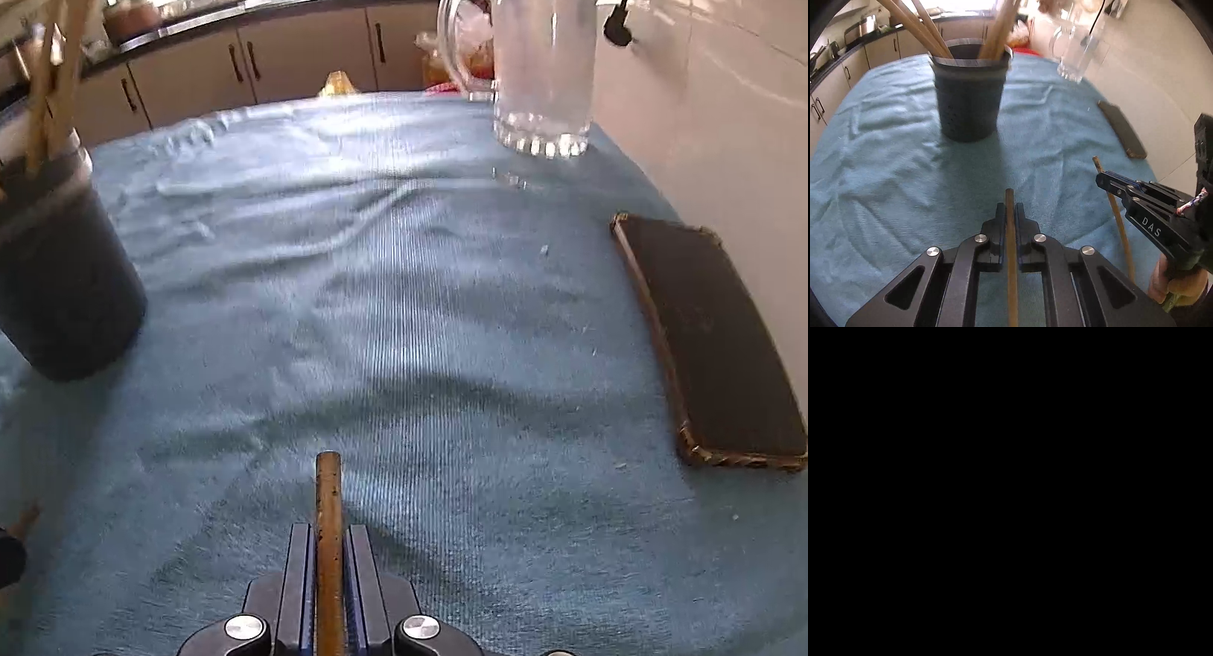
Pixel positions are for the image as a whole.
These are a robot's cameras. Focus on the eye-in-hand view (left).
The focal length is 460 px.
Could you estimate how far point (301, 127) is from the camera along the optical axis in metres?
0.38

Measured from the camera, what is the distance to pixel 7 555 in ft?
0.31

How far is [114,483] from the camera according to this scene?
14.3 cm

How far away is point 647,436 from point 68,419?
0.816 ft

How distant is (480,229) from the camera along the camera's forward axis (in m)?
0.25

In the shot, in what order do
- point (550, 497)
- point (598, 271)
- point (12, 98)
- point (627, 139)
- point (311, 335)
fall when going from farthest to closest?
point (12, 98)
point (627, 139)
point (598, 271)
point (311, 335)
point (550, 497)

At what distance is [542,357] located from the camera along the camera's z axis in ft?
0.61

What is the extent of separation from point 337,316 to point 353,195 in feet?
0.36

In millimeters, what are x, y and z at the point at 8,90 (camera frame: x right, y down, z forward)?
(-1272, -946, 990)

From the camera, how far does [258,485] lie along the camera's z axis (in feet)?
0.47

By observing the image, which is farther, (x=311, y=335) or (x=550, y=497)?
(x=311, y=335)

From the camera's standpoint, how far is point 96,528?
0.13m

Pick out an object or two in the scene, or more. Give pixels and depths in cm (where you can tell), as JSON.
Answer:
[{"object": "black phone", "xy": [710, 343], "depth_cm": 18.1}, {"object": "clear glass jug", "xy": [543, 53]}]

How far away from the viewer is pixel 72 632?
9.9 centimetres

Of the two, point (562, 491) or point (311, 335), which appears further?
point (311, 335)

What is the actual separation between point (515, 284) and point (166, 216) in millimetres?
231

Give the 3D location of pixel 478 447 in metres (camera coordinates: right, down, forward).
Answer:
(0.027, 0.041, 0.155)

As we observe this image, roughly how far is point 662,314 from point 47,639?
292mm
